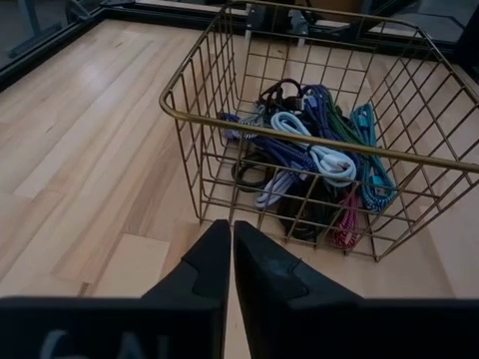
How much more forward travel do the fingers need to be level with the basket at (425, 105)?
220 millimetres
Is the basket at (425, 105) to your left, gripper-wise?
No
